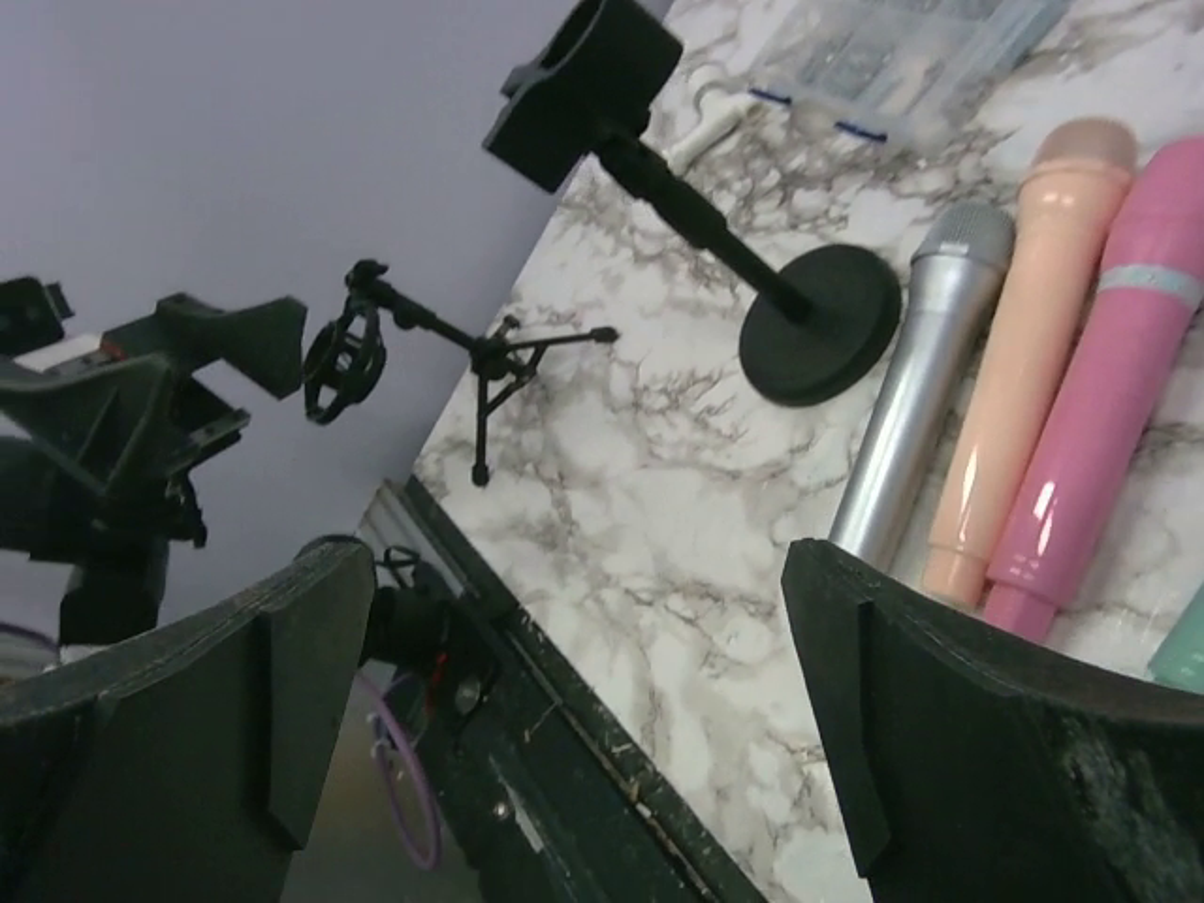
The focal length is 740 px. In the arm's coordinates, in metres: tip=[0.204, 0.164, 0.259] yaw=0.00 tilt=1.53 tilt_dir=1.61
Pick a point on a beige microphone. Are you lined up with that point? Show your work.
Beige microphone: at (1080, 177)
Going straight down, the gripper lands at: (1041, 765)
Gap right in the image ≈ 0.115 m
Gap up in the image ≈ 0.222 m
Image right, in the arm's axes = (cos(yaw), sin(yaw)) = (cos(0.00), sin(0.00)) = (1.000, 0.000)
Image up, in the arm's axes = (-sin(yaw), cos(yaw)) = (0.000, 1.000)
Move = gap right × image right + gap up × image up = 0.115 × (1.000, 0.000) + 0.222 × (0.000, 1.000) = (0.115, 0.222) m
Goal = tip + move = (0.204, 0.164) + (0.115, 0.222) = (0.319, 0.386) m
Length of the move = √(0.115² + 0.222²) = 0.250 m
Lined up (within 0.02 m)? 0.250 ≥ 0.02, so no
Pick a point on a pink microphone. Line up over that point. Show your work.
Pink microphone: at (1152, 271)
Going straight down, the gripper lands at: (1041, 765)
Gap right in the image ≈ 0.117 m
Gap up in the image ≈ 0.161 m
Image right, in the arm's axes = (cos(yaw), sin(yaw)) = (cos(0.00), sin(0.00)) = (1.000, 0.000)
Image up, in the arm's axes = (-sin(yaw), cos(yaw)) = (0.000, 1.000)
Move = gap right × image right + gap up × image up = 0.117 × (1.000, 0.000) + 0.161 × (0.000, 1.000) = (0.117, 0.161) m
Goal = tip + move = (0.204, 0.164) + (0.117, 0.161) = (0.321, 0.325) m
Length of the move = √(0.117² + 0.161²) = 0.199 m
Already lined up (within 0.02 m)? 0.199 ≥ 0.02, so no
